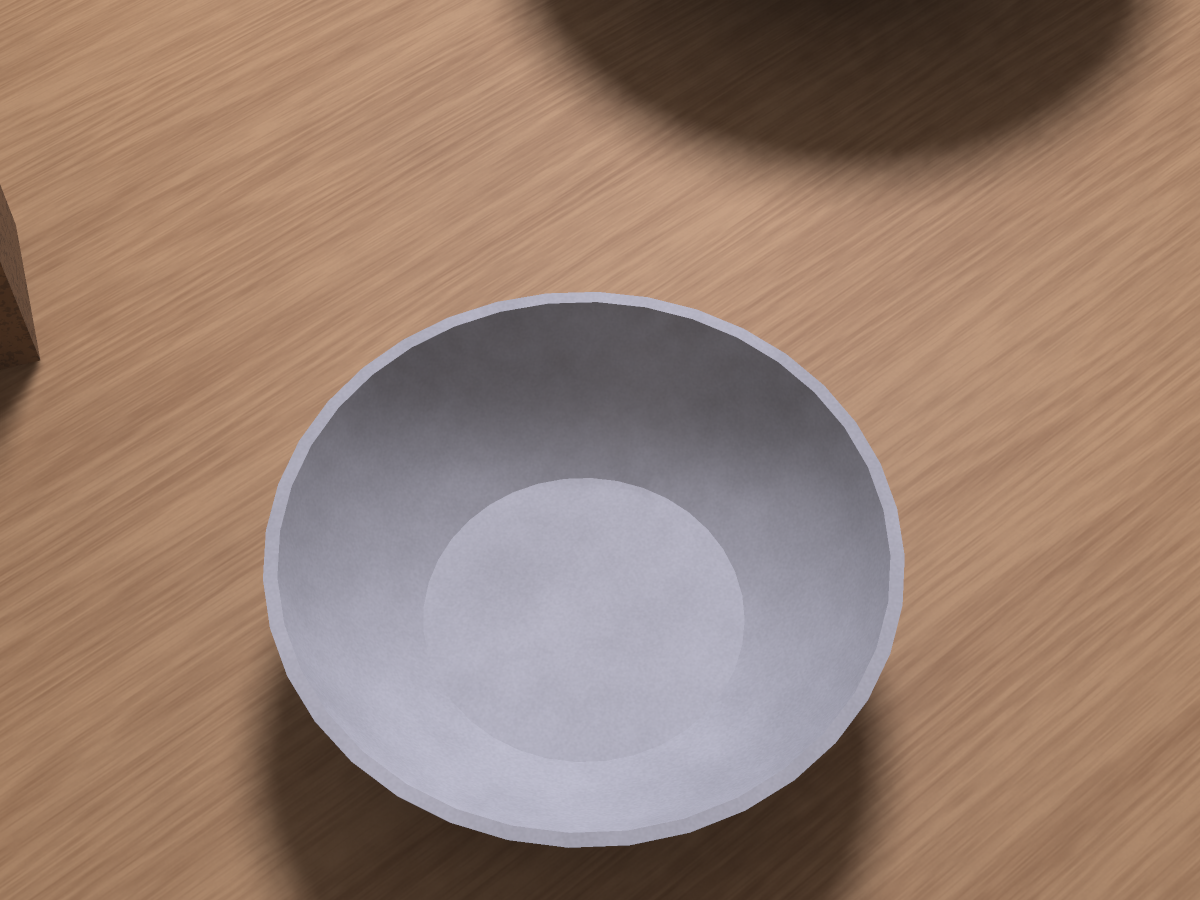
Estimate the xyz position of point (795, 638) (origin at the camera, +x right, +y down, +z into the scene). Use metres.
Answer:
(0.043, 0.041, 0.405)

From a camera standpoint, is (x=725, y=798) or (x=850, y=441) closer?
(x=725, y=798)

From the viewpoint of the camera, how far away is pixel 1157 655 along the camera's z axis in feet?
1.369

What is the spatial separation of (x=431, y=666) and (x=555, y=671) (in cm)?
2.7

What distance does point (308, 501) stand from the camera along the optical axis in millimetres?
403

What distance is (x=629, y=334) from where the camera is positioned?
0.430 meters

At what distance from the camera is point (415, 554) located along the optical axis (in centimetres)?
42.2

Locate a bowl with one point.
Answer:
(583,569)

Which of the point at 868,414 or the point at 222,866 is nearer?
the point at 222,866

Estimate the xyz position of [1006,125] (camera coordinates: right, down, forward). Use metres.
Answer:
(0.111, -0.089, 0.506)

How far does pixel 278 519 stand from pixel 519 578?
0.194ft

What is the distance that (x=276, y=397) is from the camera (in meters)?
0.454

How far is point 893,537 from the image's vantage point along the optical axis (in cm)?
39.3

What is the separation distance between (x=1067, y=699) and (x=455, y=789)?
138 millimetres

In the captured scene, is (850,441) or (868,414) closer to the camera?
(850,441)

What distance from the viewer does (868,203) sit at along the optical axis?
1.608 feet

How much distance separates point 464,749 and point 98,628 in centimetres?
9.1

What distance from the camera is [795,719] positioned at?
15.19 inches
